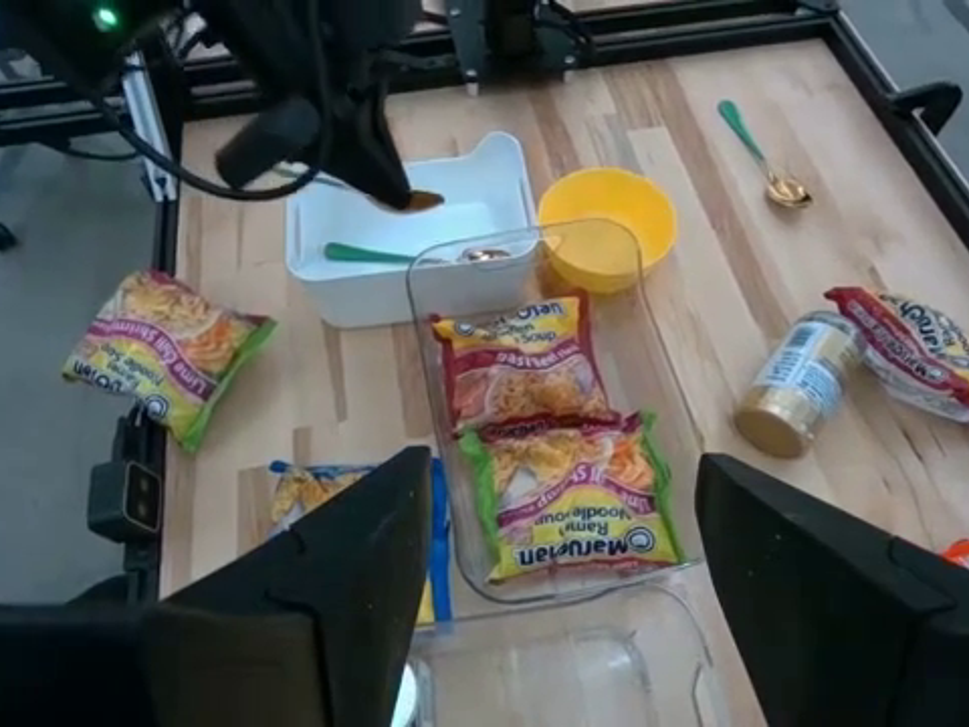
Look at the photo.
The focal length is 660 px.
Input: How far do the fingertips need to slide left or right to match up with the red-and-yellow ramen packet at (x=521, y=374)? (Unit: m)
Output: Left by 0.001 m
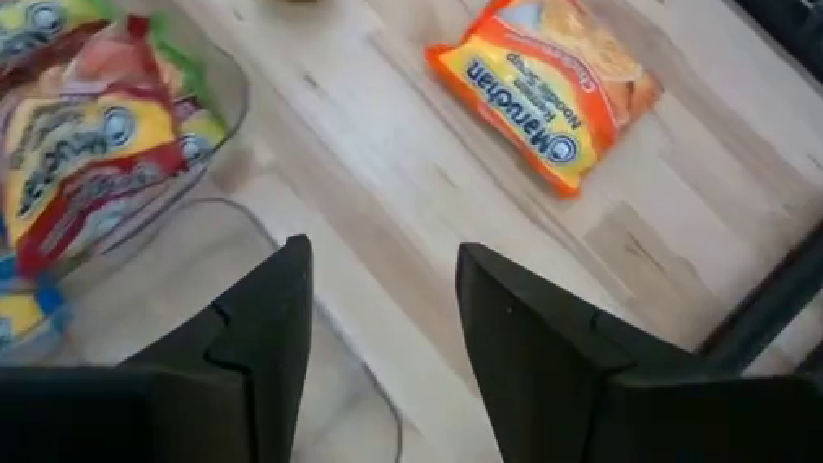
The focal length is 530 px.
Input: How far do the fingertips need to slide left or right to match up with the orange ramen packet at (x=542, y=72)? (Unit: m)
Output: Right by 0.130 m
